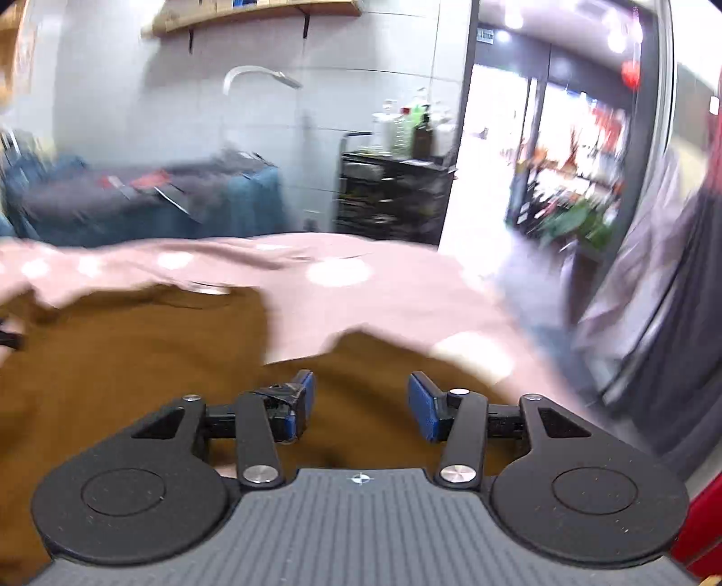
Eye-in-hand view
Under 80 centimetres from the camera, the point at column 386, row 29?
=> nope
Could you figure out which of the point at column 461, row 460 and the point at column 488, row 95 is farther away? Answer in a sentence.
=> From the camera's viewpoint, the farther of the point at column 461, row 460 and the point at column 488, row 95 is the point at column 488, row 95.
What's the depth of the point at column 196, row 411 in this frame? A rough figure will do. Answer in a sentence.
=> Looking through the camera, the point at column 196, row 411 is about 8 centimetres away.
How far does the point at column 504, row 66 lie from the point of view of this shot? A rough figure will do. Answer in a sentence.
=> Along the camera's viewing axis, the point at column 504, row 66 is 287 centimetres out.
Is the point at column 456, row 38 more than 300 centimetres from where the picture was taken?
=> nope
Looking at this photo, what's the depth of the point at column 391, row 208? A rough figure will do. Answer in a sentence.
=> Judging by eye, the point at column 391, row 208 is 103 centimetres from the camera.
